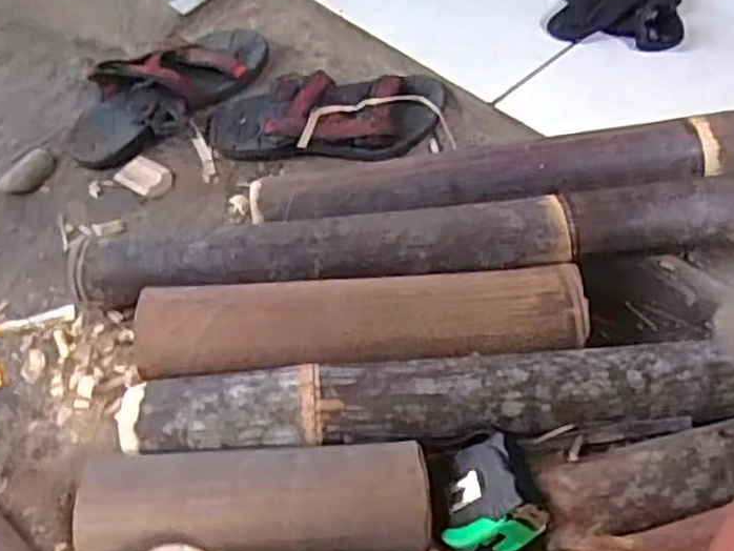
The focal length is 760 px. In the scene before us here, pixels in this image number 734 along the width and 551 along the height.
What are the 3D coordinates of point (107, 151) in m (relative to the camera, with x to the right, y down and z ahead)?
(-0.286, -0.138, 0.833)

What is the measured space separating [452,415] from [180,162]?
431 millimetres

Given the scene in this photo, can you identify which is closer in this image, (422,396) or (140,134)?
(422,396)

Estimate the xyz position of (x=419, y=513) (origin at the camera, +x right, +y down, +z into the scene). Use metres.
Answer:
(0.036, 0.163, 0.535)

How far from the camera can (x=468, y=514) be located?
54.6 cm

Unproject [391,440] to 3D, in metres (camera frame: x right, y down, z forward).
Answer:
(0.019, 0.125, 0.590)

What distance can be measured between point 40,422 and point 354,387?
0.913ft

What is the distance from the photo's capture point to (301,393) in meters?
0.59

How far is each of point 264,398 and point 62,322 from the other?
24.8cm

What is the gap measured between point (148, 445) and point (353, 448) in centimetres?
15.5

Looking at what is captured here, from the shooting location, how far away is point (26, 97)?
90.4 cm

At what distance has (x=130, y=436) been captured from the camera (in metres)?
0.59

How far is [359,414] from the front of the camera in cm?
58.7

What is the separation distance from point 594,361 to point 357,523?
0.731ft

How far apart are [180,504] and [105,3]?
687mm

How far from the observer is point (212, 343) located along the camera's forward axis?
0.62m

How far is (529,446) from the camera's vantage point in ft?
1.99

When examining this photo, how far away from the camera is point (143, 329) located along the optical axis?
0.62 metres

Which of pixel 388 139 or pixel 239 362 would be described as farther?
pixel 388 139

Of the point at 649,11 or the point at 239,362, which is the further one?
the point at 649,11

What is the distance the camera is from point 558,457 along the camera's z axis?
618 mm
